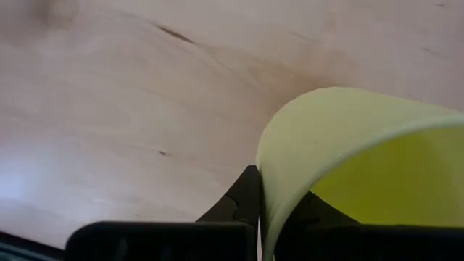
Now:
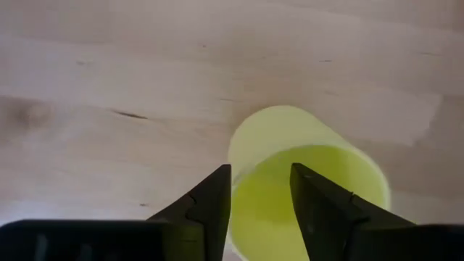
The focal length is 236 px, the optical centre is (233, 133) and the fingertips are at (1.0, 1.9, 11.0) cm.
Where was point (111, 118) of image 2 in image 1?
[149, 34]
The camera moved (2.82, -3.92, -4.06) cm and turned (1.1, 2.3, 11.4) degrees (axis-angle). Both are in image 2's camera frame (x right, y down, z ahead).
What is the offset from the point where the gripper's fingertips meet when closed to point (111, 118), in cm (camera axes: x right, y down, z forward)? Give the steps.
Match in image 1: (149, 34)
Lens distortion: small
Without the rotation = (149, 34) rotated by (-1.1, -2.3, -11.4) degrees = (121, 57)
Shift in y = 57 - 118 = -61 px
Pixels from centre = 57 - 133 = -76 px
Depth = (focal length · move down - pixels from centre · move ahead) / shift = (236 · (-3.92) - (-76) · (-4.06)) / (-61) = (-925.12 - 308.56) / (-61) = -1233.68 / (-61) = 20.2 cm
Right of the camera ≈ -10.6 cm
Down from the camera ≈ -1.3 cm
From the fingertips = (right, down, depth) - fingertips = (-10.6, -1.3, 20.2) - (1.0, 1.9, 11.0) = (-11.6, -3.2, 9.2) cm
Between the fingers? no
